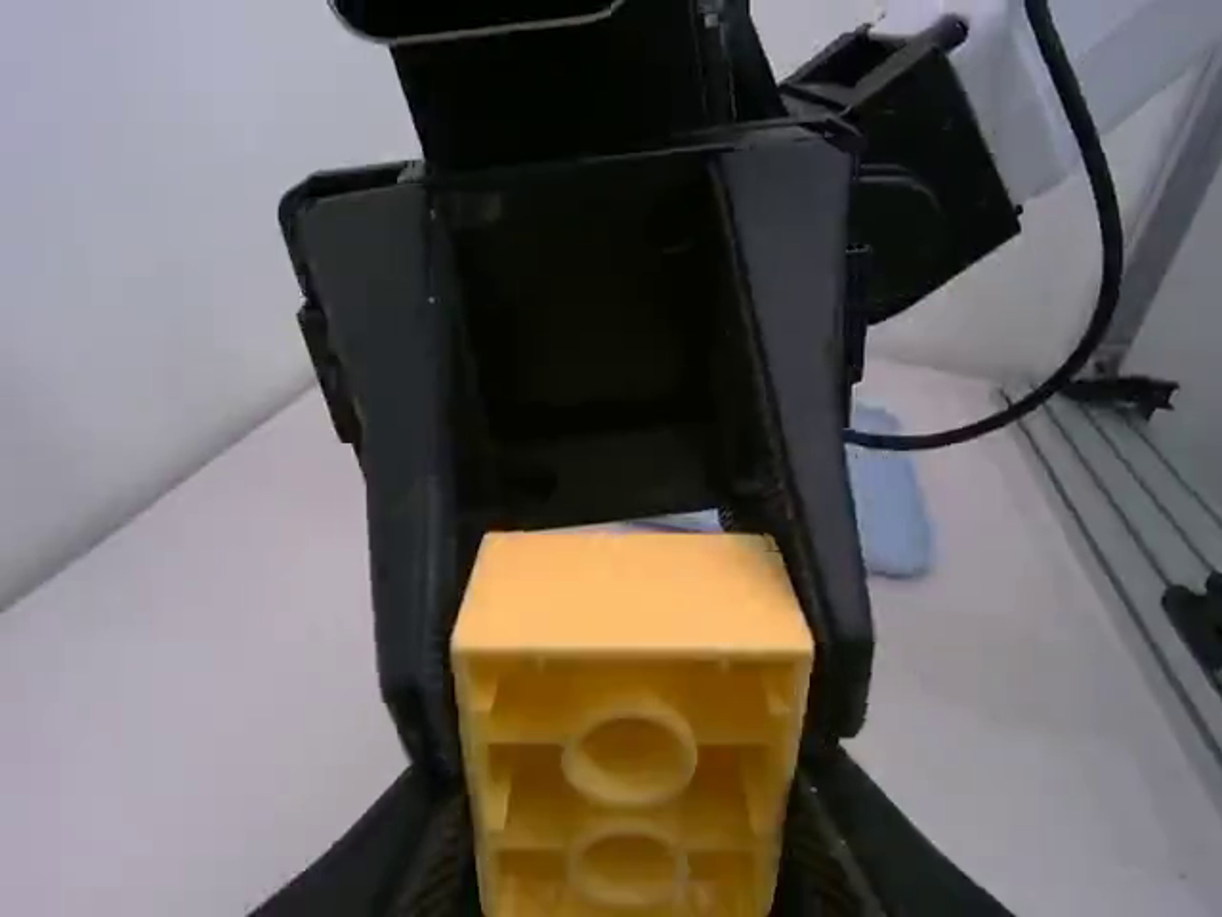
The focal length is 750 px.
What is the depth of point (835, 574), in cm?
7.1
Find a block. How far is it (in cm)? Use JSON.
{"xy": [631, 709], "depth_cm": 6.7}
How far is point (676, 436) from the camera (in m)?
0.14
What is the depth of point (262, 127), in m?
0.58
